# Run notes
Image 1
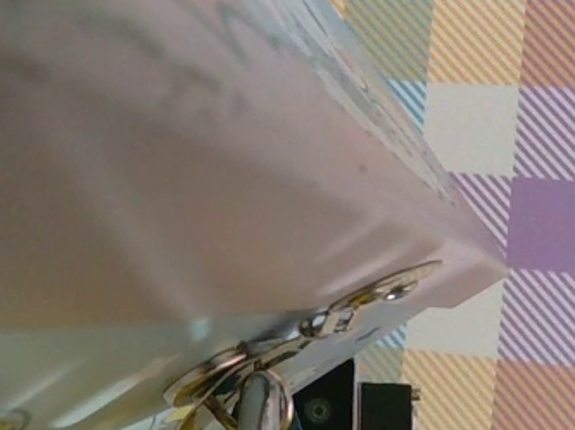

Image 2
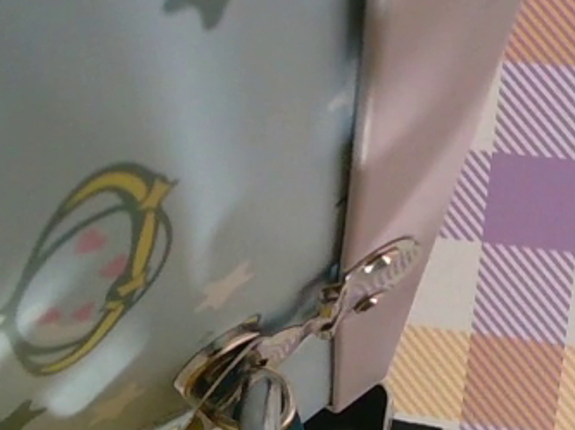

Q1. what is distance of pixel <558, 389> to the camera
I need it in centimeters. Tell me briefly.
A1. That's 65.6 centimetres.

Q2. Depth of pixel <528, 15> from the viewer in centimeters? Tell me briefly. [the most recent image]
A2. 66.6 centimetres.

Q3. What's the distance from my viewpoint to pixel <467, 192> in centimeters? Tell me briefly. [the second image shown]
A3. The depth is 66.9 centimetres.

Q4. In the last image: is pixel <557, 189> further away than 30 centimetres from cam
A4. yep

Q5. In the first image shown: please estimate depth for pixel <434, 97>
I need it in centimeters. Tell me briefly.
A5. That's 68.4 centimetres.

